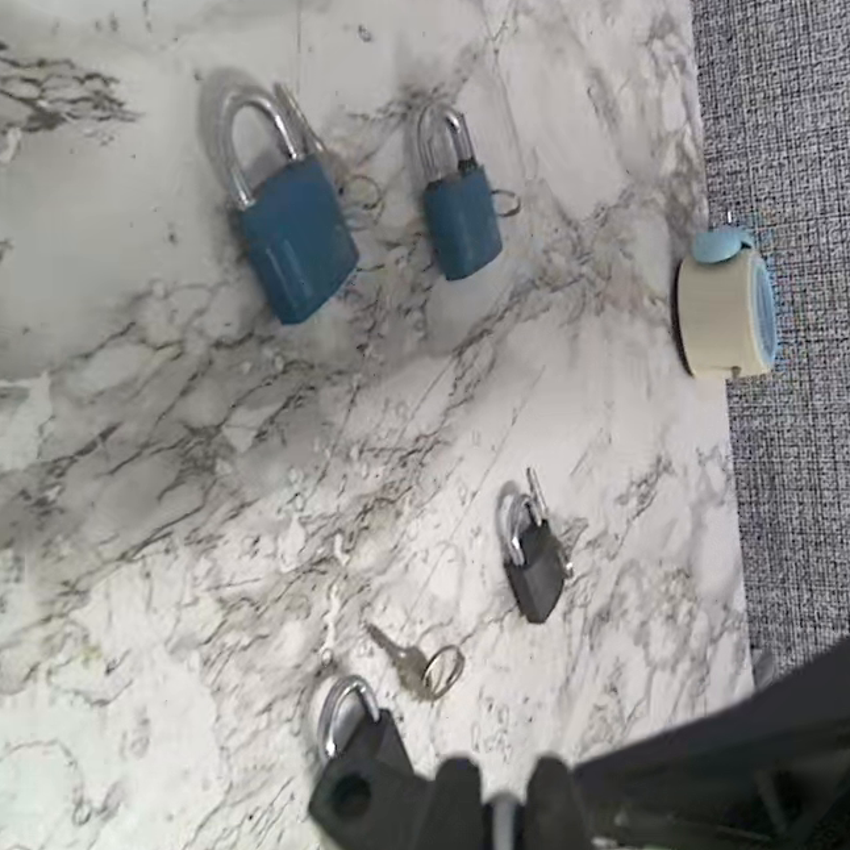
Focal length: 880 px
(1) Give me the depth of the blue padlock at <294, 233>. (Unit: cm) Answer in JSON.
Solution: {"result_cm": 25.5}
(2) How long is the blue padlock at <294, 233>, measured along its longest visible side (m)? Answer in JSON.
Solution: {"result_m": 0.065}
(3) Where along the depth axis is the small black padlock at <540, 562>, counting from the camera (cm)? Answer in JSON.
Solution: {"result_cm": 38.1}
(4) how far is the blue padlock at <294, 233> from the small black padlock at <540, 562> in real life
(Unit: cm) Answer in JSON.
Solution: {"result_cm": 19.2}
